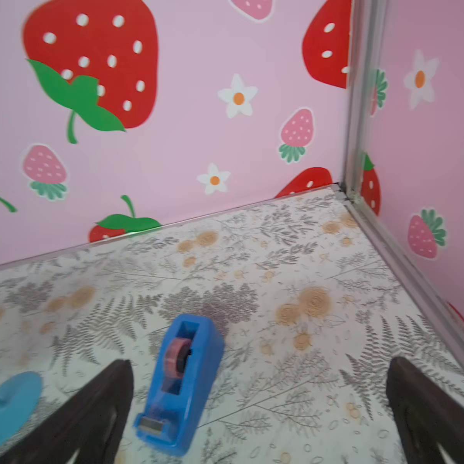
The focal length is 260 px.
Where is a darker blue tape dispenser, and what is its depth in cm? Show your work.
Pixel: (191, 352)
Opposite edges: (154, 374), (208, 393)
Apparent size = sqrt((208 - 154)**2 + (393 - 374)**2) = 57 px
Actual size ~ 6.2 cm
Depth = focal length * actual size / apparent size = 260 * 6.2 / 57 = 28.3 cm
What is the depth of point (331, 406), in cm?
27.0
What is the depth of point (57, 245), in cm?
53.4
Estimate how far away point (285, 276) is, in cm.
39.5
